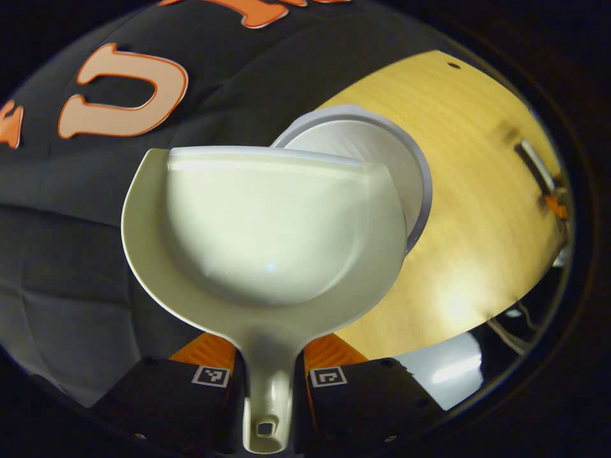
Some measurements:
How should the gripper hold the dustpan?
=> Grip it firmly by the handle and keep the pan level so nothing spills.
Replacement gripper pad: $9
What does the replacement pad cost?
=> The replacement gripper pad costs $9.
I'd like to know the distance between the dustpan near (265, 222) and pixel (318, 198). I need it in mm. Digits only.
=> 46
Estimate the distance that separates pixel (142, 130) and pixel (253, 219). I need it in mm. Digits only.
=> 262
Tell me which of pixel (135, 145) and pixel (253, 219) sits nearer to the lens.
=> pixel (253, 219)
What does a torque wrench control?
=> How tightly a bolt is turned.
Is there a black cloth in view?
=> Yes, a black cloth is on the left side.
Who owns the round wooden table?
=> The photo can't show that.
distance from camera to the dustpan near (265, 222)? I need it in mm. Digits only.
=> 147
